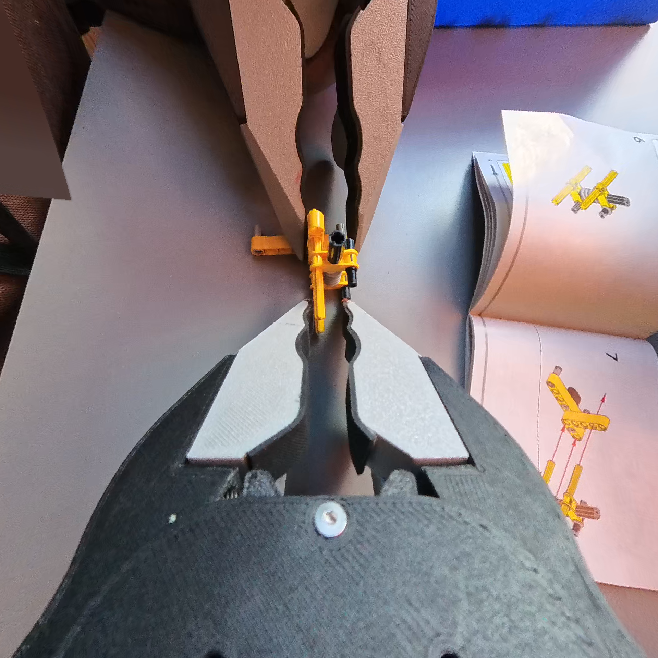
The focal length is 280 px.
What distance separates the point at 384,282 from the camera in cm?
16.1 cm.
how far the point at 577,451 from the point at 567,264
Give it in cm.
9.4 cm.
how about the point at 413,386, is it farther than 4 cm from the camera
Yes.
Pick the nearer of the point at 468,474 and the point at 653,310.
The point at 468,474.
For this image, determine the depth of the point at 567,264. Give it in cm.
13.3 cm.
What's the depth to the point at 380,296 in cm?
15.9 cm.
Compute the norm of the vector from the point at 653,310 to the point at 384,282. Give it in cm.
13.6 cm.
